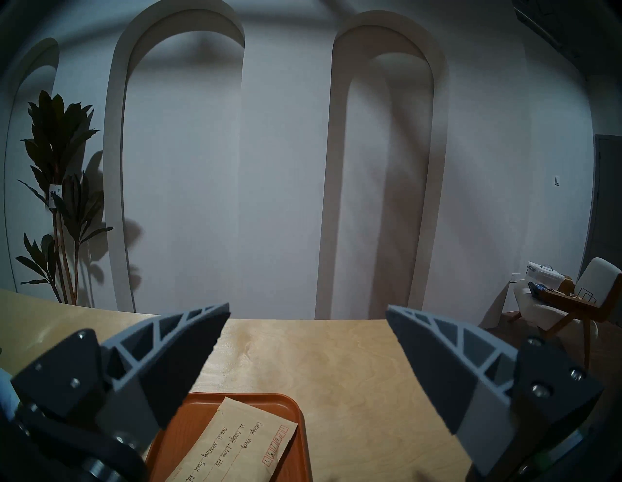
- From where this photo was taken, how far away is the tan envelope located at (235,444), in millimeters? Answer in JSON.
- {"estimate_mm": 218}
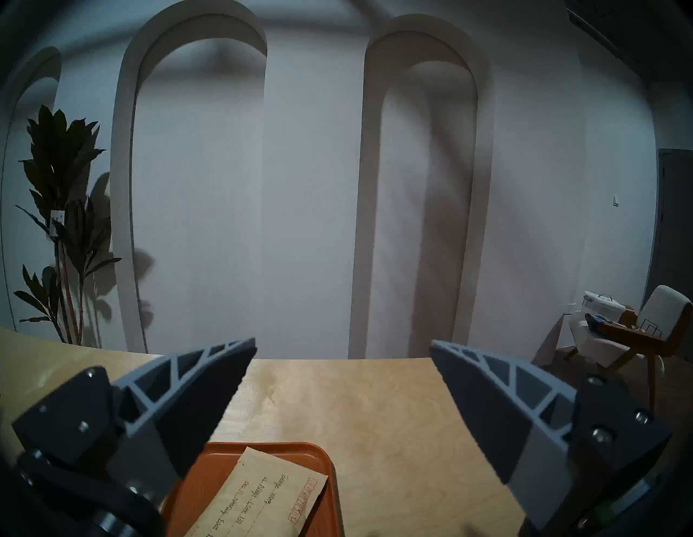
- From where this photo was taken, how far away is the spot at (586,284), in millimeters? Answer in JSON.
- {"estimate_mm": 1837}
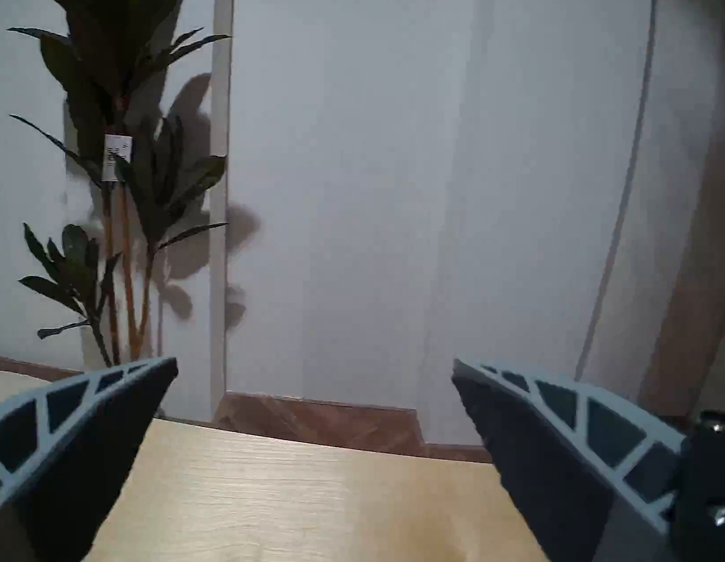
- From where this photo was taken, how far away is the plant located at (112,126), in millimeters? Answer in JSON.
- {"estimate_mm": 1054}
